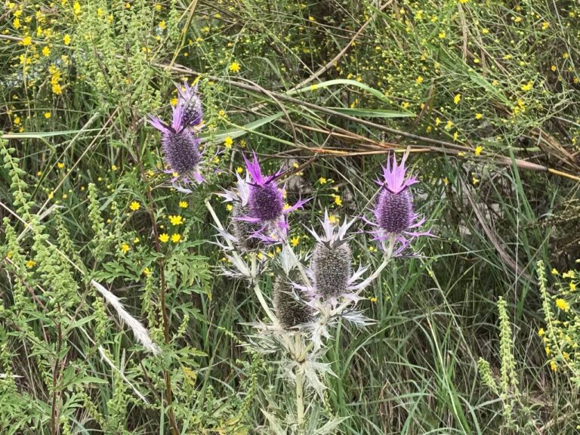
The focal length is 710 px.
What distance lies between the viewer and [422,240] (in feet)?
8.21

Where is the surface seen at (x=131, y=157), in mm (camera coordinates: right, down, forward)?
(-643, -243, 2887)

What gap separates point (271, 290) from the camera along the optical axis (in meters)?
2.53

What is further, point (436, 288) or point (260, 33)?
point (260, 33)

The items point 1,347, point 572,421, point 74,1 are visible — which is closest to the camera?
point 1,347

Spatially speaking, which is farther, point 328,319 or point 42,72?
point 42,72

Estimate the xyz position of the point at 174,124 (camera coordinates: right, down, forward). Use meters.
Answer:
(-0.28, -0.22, 1.73)

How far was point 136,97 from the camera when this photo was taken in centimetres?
185

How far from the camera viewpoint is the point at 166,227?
9.14ft

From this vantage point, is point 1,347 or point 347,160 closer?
point 1,347

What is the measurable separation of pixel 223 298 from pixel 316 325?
1.03 meters

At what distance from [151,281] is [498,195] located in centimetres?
157

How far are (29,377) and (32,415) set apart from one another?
0.84 metres

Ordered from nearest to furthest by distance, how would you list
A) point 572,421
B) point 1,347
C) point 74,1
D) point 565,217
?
point 1,347 < point 572,421 < point 565,217 < point 74,1

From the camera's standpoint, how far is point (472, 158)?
2.66 metres

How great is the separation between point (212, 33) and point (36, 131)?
3.04ft

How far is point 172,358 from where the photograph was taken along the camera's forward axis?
194 centimetres

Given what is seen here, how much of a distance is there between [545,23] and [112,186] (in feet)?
5.42

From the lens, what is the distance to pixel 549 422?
2.10 metres

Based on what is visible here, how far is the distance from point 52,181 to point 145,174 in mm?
1153

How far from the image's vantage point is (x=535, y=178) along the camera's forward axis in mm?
2898

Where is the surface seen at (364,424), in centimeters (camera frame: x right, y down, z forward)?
(23, 64, 220)

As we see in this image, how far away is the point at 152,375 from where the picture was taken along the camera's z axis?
181cm
